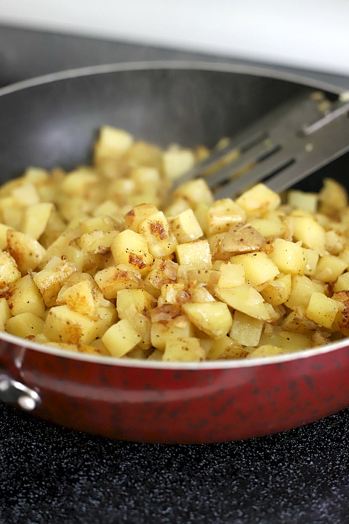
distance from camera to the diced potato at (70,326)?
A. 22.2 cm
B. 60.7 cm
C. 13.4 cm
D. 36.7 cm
D
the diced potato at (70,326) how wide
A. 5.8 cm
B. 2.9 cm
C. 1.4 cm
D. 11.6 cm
C
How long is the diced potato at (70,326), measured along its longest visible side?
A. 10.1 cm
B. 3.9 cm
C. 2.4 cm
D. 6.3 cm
C
